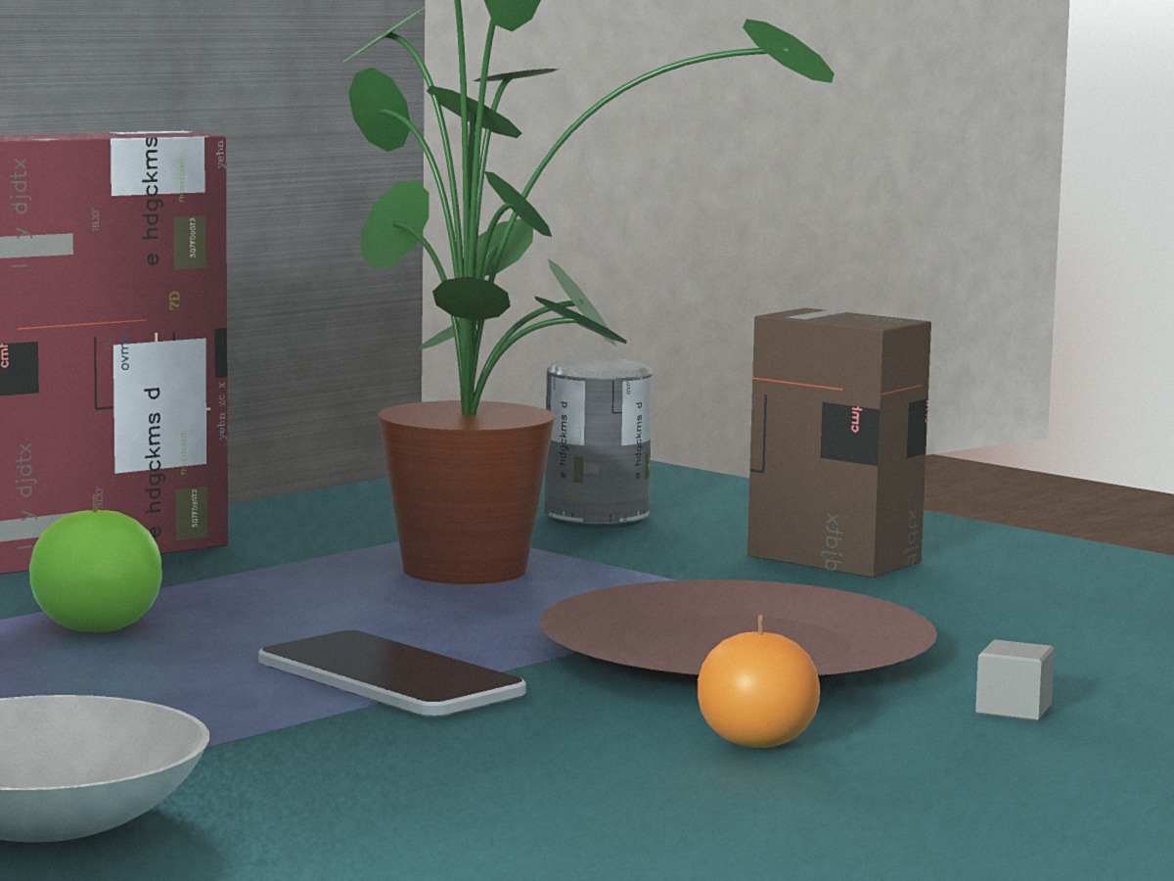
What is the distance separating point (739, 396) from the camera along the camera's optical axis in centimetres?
627.7

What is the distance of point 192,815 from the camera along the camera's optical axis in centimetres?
119.7

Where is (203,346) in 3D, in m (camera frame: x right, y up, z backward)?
(-0.250, 0.062, -1.719)

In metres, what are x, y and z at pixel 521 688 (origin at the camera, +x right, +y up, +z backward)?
(-0.035, -0.132, -1.399)

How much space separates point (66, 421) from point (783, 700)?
58.6cm

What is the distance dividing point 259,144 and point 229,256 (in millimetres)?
94

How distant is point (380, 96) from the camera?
1.671 m

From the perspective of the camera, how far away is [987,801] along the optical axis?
1241mm

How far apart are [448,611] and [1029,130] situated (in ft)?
17.775

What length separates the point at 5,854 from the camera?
1141 mm

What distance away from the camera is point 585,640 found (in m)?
1.475

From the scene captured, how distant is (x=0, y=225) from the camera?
162.2cm

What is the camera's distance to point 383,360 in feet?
7.342

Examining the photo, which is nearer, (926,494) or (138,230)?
(138,230)

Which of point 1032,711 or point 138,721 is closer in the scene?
point 138,721

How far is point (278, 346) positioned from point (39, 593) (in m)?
0.674

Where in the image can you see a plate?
(730, 608)

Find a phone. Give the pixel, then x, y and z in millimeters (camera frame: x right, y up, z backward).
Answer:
[392,672], at (-104, -125, -1413)
